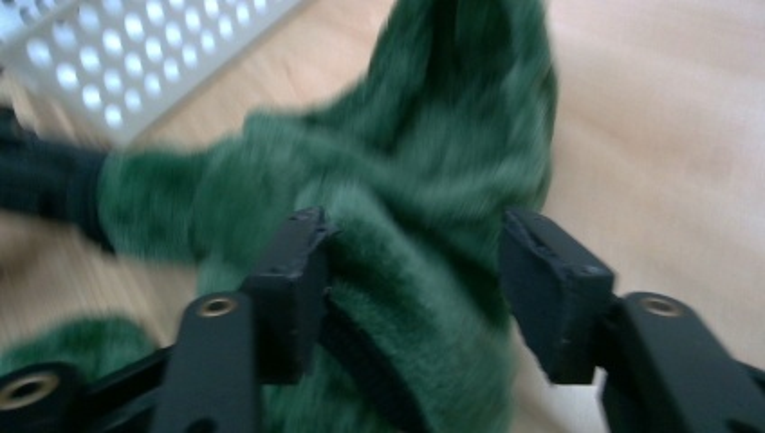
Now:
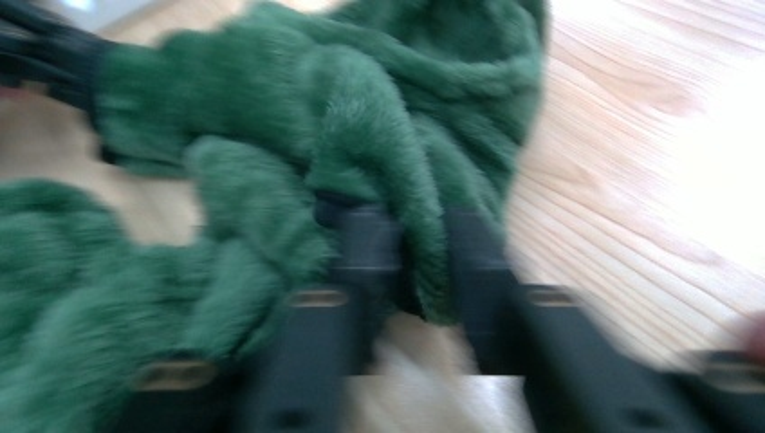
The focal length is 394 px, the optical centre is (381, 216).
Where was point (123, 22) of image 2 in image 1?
[162, 119]
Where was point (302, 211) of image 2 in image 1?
hidden
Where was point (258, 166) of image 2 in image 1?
hidden
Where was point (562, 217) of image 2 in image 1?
hidden
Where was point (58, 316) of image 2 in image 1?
out of view
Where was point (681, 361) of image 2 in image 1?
out of view
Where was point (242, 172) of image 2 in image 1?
hidden
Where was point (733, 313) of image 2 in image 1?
out of view
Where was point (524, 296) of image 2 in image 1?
on the gripper
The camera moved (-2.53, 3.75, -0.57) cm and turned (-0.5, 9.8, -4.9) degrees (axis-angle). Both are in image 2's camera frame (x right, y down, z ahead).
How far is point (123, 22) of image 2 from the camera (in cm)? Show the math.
Match in image 1: (162, 119)
Lens distortion: small
Corrected for the turn = (162, 119) rotated by (0.5, -9.8, 4.9) degrees = (74, 80)
Parallax in y = 80 - 22 = 58 px
Pixels from centre = 80 - 216 = -136 px
Depth = (focal length * move down - pixels from centre * move ahead) / parallax = (394 * 3.75 - (-136) * (-0.57)) / 58 = (1477.5 - 77.52) / 58 = 1399.98 / 58 = 24.1 cm
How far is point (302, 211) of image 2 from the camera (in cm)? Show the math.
Match in image 1: hidden, so can't triangulate
Depth by eye ≈ 10.4 cm
